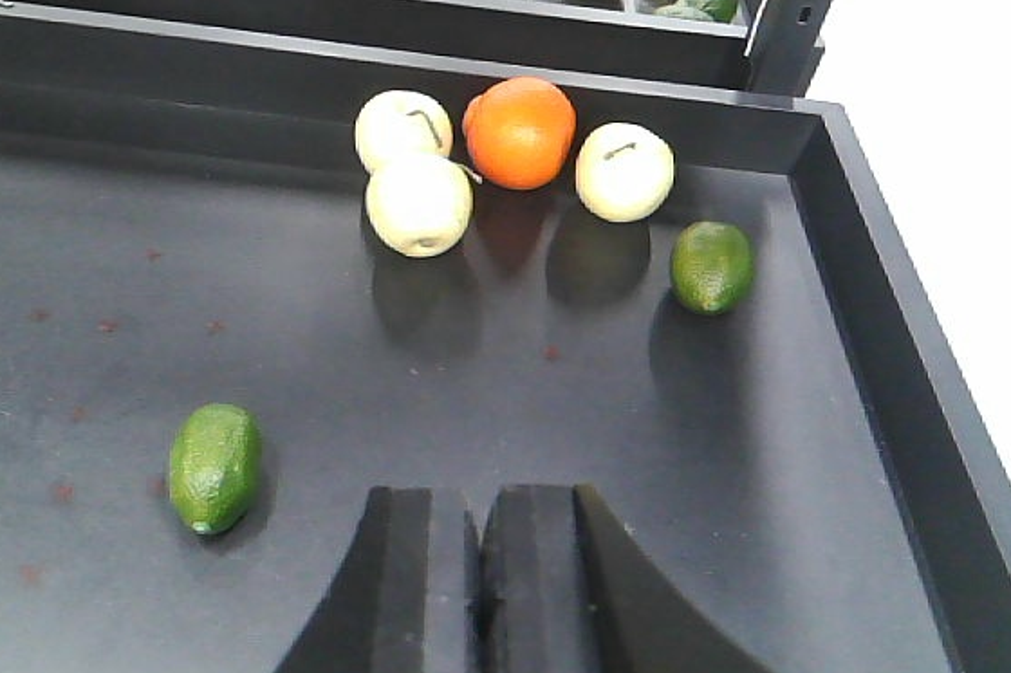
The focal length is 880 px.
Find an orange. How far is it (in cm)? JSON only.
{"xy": [519, 132], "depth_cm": 71.8}
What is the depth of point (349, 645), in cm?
8.5
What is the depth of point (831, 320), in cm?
70.9
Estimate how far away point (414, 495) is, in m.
0.109
